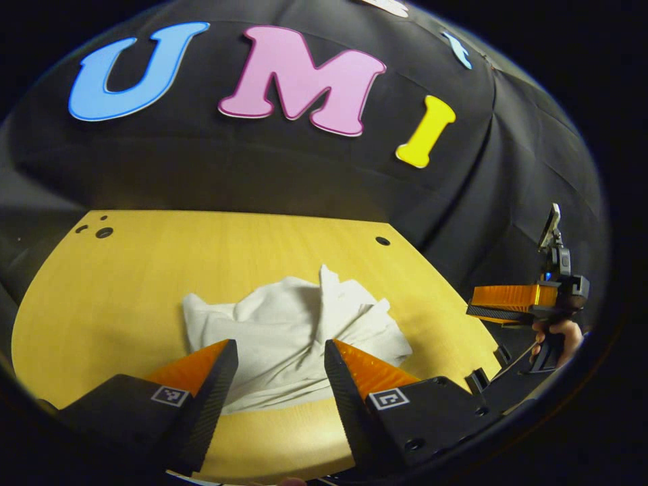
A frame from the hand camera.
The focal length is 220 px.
What's the spatial distance between the spot at pixel (147, 183) and the yellow wooden table at (138, 283)?
A. 15.4 centimetres
B. 25.7 centimetres
Answer: B. 25.7 centimetres
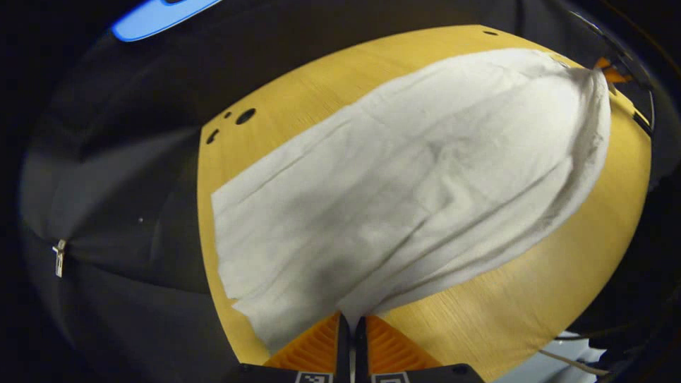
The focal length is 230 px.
What's the spatial distance between the trousers at (413, 187) and the spot at pixel (318, 286)?
A. 33.3 centimetres
B. 13.7 centimetres
C. 51.8 centimetres
D. 21.4 centimetres
Answer: B. 13.7 centimetres
